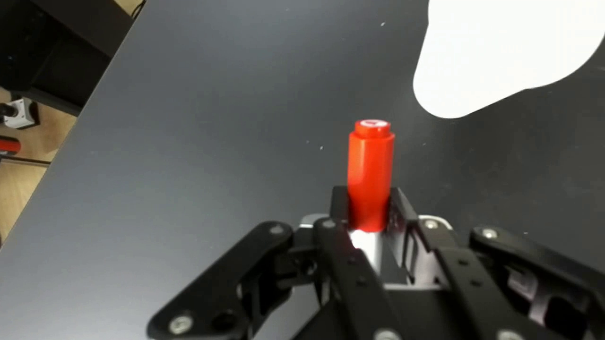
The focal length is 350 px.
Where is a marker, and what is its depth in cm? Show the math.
Location: (370, 138)
Opposite edges: (347, 174), (391, 176)
Size in pixels = sqrt((391 - 347)**2 + (176 - 174)**2) = 44 px
Actual size ~ 2.0 cm
Distance from the camera = focal length * actual size / size in pixels = 350 * 2.0 / 44 = 15.9 cm
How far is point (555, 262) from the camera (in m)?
0.11
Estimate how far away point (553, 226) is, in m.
0.27
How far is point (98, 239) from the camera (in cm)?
30.2
